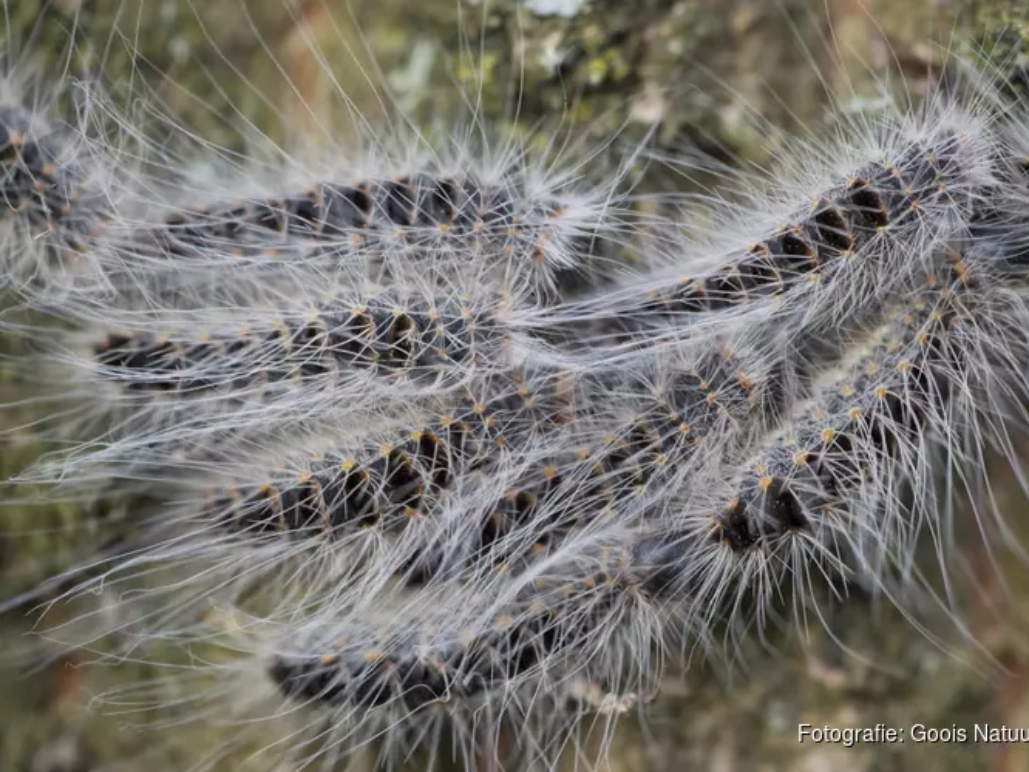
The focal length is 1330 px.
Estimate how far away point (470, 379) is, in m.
0.070
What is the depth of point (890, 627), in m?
0.072
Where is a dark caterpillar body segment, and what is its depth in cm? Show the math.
Location: (370, 224)
Opposite edges: (124, 233), (583, 224)
Apparent span = sqrt((583 - 124)^2 + (233 - 224)^2) = 459 px
True span: about 2.5 cm
Distance from the camera = focal length * true span / apparent span = 1330 * 2.5 / 459 = 7.2 cm
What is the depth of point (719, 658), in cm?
7.3
